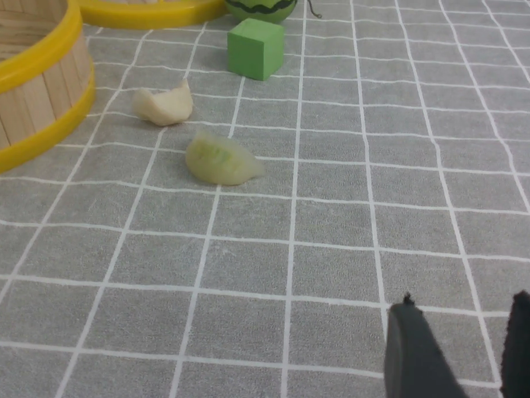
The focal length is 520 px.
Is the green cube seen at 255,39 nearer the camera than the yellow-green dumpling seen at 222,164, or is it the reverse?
Should be the yellow-green dumpling.
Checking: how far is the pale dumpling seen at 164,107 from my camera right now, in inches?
That's 14.6 in.
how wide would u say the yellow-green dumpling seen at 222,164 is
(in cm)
About 3.0 cm across.
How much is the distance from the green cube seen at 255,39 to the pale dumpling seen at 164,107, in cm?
Approximately 10.8 cm.
